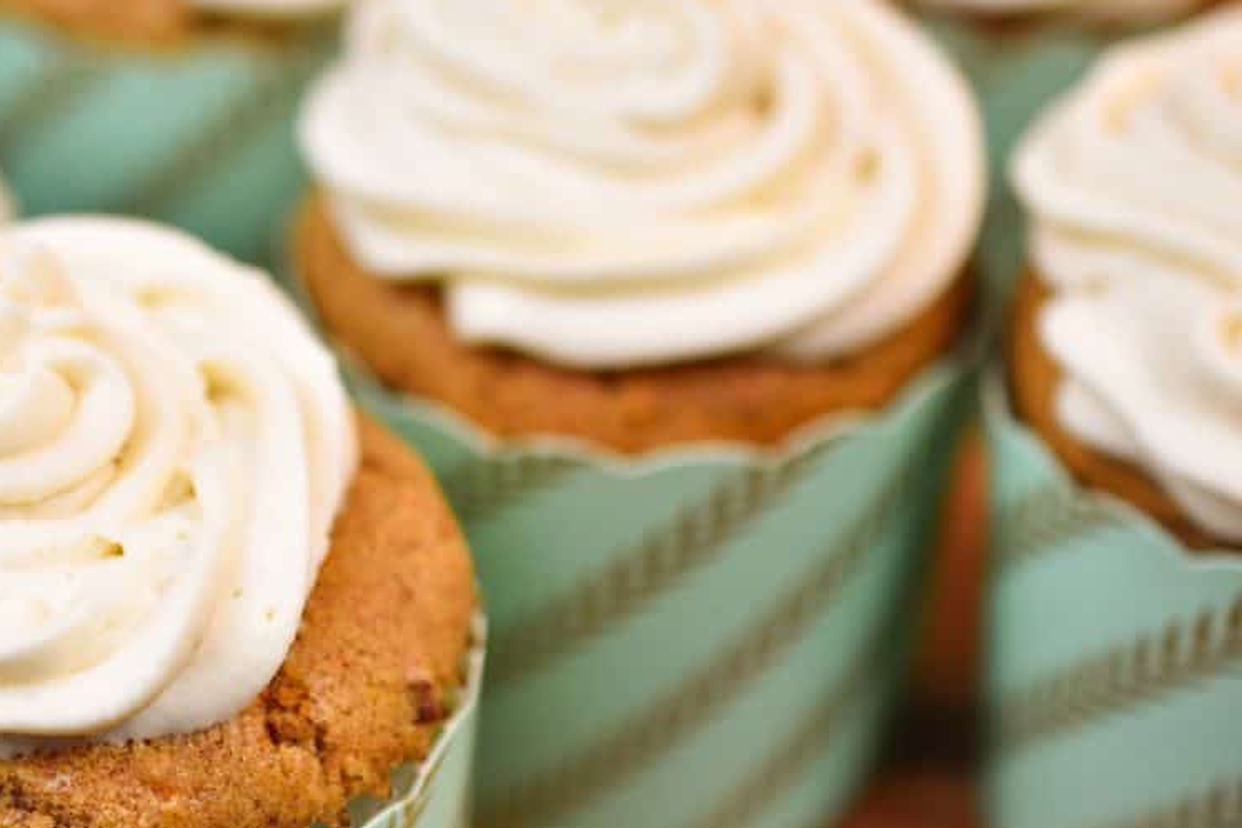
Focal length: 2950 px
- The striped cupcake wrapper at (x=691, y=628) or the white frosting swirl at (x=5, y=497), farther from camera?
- The striped cupcake wrapper.
